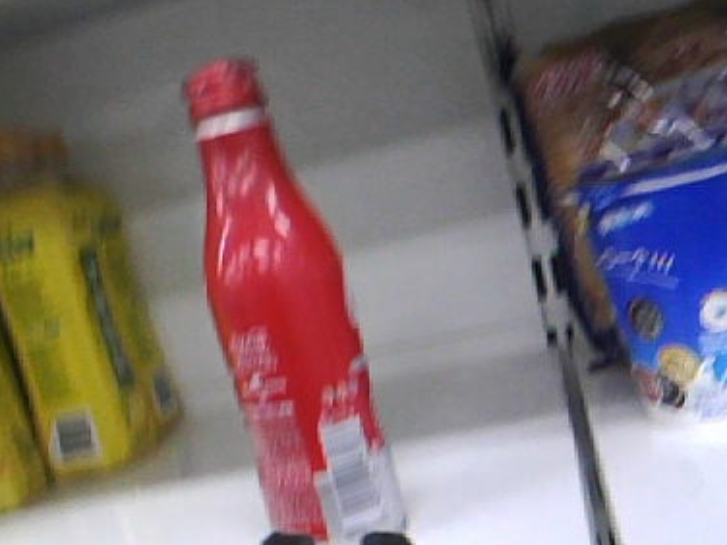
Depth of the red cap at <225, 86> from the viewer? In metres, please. 0.330 m.
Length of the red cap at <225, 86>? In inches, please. 1.0 in.
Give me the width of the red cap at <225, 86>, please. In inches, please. 0.7 in.
